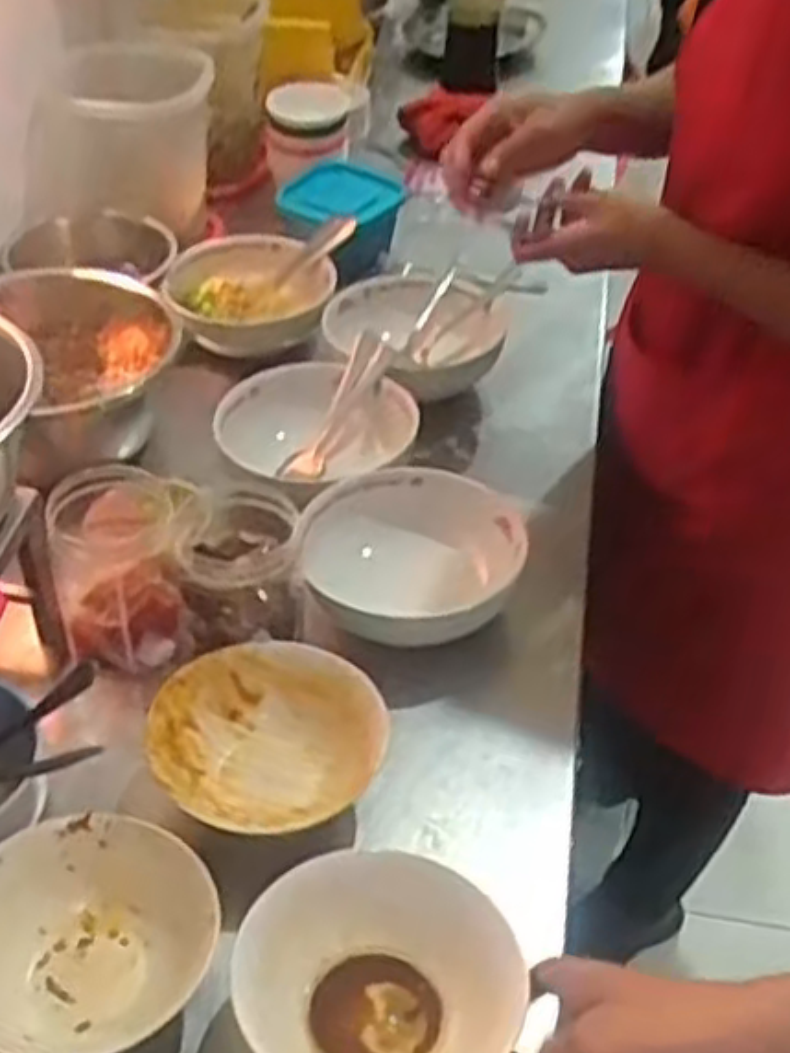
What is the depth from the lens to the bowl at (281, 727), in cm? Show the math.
Edges: (143, 738), (388, 738)
True span parallel to the image plane ≈ 16.6 cm
Apparent span = 388 − 143 = 245 px
Focal length ≈ 1160 px
Distance from the camera = focal length × true span ÷ apparent span = 1160 × 16.6 ÷ 245 = 78.6 cm
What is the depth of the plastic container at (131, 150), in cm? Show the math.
Edges: (178, 43), (180, 236)
True span parallel to the image plane ≈ 21.8 cm
Apparent span = √((180 − 178)² + (236 − 43)²) = 193 px
Distance from the camera = focal length × true span ÷ apparent span = 1160 × 21.8 ÷ 193 = 131.0 cm
